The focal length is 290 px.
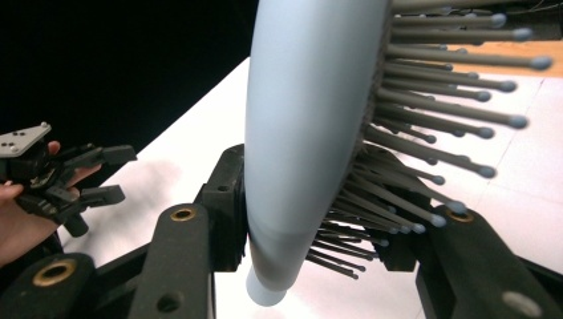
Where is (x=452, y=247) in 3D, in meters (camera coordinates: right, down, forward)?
(0.036, 0.019, 0.061)

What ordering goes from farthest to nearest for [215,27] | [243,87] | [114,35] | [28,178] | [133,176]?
[215,27], [114,35], [243,87], [133,176], [28,178]

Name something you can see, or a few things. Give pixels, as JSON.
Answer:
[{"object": "bristles", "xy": [426, 140]}]

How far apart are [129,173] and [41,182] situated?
172mm

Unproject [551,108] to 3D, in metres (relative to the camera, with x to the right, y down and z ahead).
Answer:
(0.256, -0.048, 0.271)

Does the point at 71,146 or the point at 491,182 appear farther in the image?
the point at 71,146

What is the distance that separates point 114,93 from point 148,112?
13.6 centimetres

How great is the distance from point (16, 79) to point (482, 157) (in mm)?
1152

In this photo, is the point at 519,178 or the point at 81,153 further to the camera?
the point at 81,153

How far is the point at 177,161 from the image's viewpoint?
18.47 inches

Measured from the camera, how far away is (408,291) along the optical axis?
0.216 meters

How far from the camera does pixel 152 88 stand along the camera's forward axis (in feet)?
3.698

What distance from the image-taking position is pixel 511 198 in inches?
9.10

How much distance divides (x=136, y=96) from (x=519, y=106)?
1.142 m

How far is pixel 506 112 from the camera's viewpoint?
0.938ft

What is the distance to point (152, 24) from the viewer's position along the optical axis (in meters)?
1.069

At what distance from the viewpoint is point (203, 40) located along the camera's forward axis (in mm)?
1243

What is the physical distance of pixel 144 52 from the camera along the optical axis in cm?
107.3
